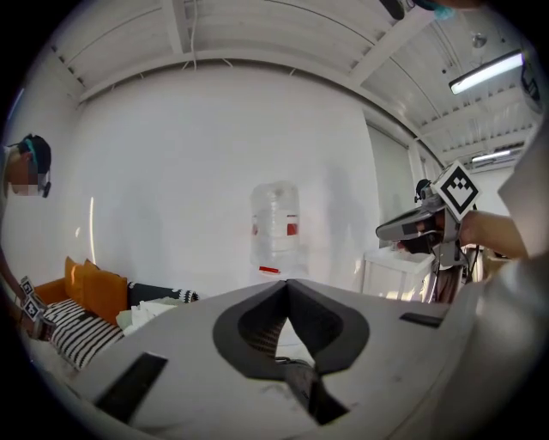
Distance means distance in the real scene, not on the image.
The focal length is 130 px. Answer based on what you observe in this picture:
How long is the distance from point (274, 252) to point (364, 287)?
1.038 m

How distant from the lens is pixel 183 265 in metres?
0.696

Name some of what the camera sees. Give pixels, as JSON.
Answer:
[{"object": "dark strap", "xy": [304, 386]}]

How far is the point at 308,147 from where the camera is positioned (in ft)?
3.139

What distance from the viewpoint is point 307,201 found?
0.922m

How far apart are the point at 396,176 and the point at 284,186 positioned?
1926mm

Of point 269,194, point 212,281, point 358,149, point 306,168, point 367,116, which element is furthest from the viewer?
point 367,116

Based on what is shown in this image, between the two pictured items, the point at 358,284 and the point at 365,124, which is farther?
the point at 365,124

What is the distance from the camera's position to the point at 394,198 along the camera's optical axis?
4.487 feet

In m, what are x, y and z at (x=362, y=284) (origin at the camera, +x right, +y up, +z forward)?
(0.792, -0.641, 1.039)

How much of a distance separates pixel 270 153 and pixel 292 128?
31.9 centimetres

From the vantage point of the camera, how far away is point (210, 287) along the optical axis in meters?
0.731

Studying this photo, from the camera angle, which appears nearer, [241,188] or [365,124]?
[241,188]

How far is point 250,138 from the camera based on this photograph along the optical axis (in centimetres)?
84.6

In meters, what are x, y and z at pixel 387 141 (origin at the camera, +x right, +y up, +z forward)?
(1.635, 1.158, 1.459)

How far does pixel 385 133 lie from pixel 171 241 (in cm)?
289.4

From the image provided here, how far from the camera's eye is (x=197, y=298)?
69.7cm

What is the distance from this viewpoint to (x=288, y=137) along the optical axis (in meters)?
0.918
